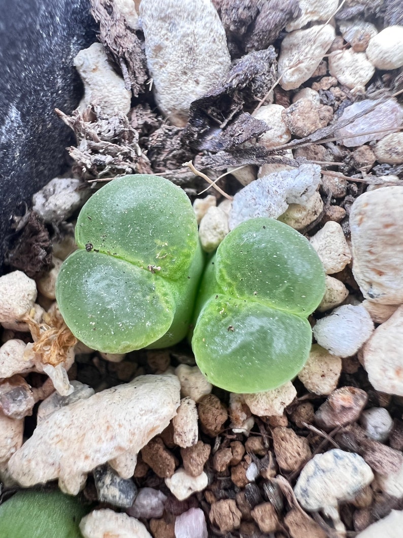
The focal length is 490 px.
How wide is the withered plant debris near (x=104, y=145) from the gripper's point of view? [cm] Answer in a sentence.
Edge to edge, the withered plant debris near (x=104, y=145) spans 0.8 cm.
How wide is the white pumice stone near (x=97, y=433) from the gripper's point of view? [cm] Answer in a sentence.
Edge to edge, the white pumice stone near (x=97, y=433) spans 0.8 cm.
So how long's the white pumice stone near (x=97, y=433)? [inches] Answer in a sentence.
From one end to the other, the white pumice stone near (x=97, y=433) is roughly 0.6 in.
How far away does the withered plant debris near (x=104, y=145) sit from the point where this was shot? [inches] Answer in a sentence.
From where the picture was taken, the withered plant debris near (x=104, y=145) is about 1.9 in away.
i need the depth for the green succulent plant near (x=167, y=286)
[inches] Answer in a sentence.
The range from the camera to the green succulent plant near (x=167, y=286) is 1.7 in.
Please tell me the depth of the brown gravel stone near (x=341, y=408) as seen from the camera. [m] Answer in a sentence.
From the viewpoint of this photo, the brown gravel stone near (x=341, y=408) is 0.045 m away.
